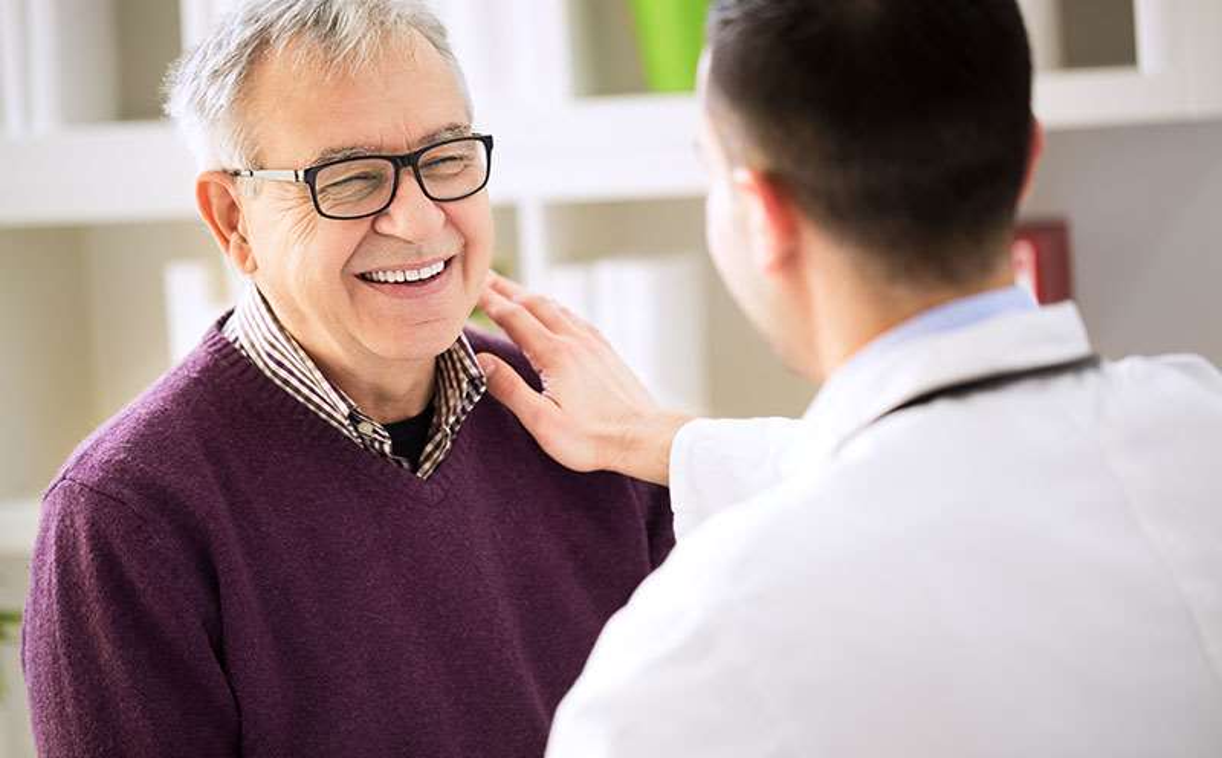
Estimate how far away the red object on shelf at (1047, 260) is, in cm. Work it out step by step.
Edges: (1044, 217), (1044, 304)
Real size ≈ 12.7 cm
Size in the image = 304 - 217 = 87 px
Focal length ≈ 1550 px
Distance from the camera = focal length × real size / size in the image = 1550 × 12.7 / 87 = 226.3 cm
